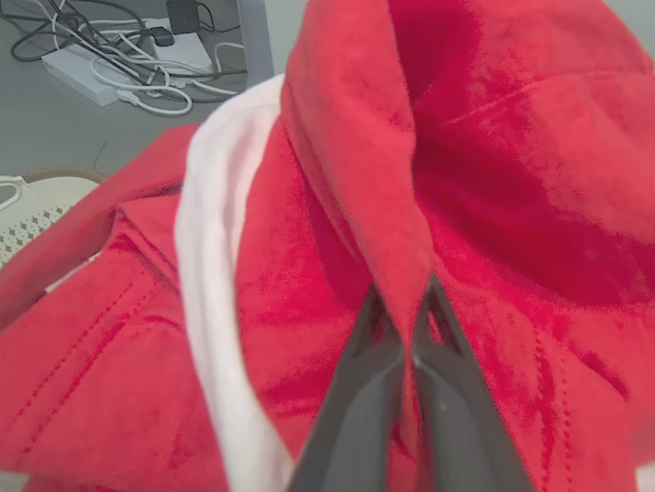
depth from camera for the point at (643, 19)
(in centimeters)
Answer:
45.3 cm
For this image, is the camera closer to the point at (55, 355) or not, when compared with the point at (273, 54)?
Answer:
yes
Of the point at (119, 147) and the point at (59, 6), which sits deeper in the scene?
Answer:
the point at (59, 6)
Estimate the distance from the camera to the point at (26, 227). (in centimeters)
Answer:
62.2 cm
